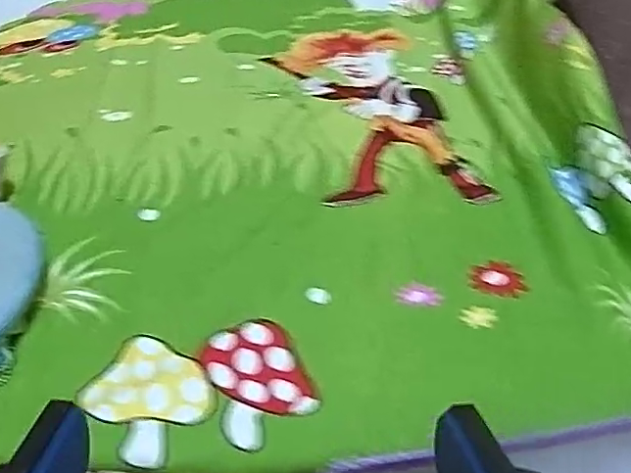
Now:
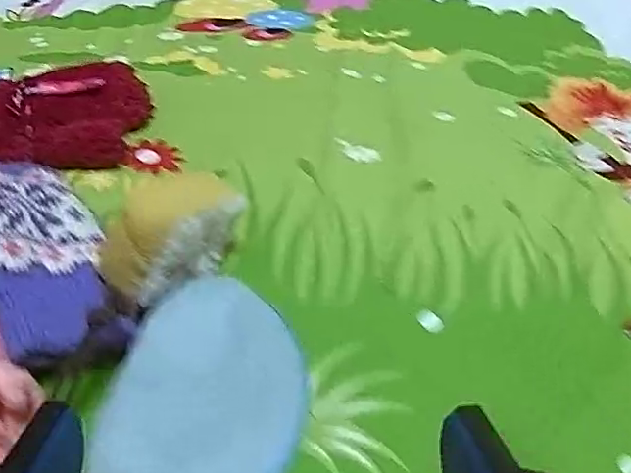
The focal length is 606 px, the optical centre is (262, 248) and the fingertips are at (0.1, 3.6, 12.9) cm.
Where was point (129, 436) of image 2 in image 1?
out of view
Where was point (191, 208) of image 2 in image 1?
out of view
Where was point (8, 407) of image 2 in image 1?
out of view
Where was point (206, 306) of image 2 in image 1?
out of view
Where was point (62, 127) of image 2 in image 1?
out of view
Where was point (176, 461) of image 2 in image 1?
out of view
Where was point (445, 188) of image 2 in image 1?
[178, 127]
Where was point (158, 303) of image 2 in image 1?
out of view
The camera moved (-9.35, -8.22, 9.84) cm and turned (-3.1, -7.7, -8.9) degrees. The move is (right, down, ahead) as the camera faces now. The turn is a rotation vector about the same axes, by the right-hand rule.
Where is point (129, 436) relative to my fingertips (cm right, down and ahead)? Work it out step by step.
Match in image 1: out of view, so can't triangulate
Estimated depth ≈ 21.0 cm
Right of the camera ≈ -4.8 cm
Down from the camera ≈ 6.9 cm
Offset = (right, down, depth) − fingertips = (-4.8, 6.9, 21.0) − (0.1, 3.6, 12.9) = (-4.9, 3.3, 8.1) cm
Is that point where the fingertips would close? no
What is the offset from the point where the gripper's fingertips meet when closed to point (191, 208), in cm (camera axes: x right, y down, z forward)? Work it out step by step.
Match in image 1: out of view, so can't triangulate
Estimated depth ≈ 24.5 cm
Right of the camera = (x − centre x) × depth / focal length = (191 − 262) × 24.5 / 606 = -2.9 cm
Down from the camera = (y − centre y) × depth / focal length = (208 − 248) × 24.5 / 606 = -1.6 cm
Offset = (right, down, depth) − fingertips = (-2.9, -1.6, 24.5) − (0.1, 3.6, 12.9) = (-3.0, -5.2, 11.6) cm
Is that point where the fingertips would close? no
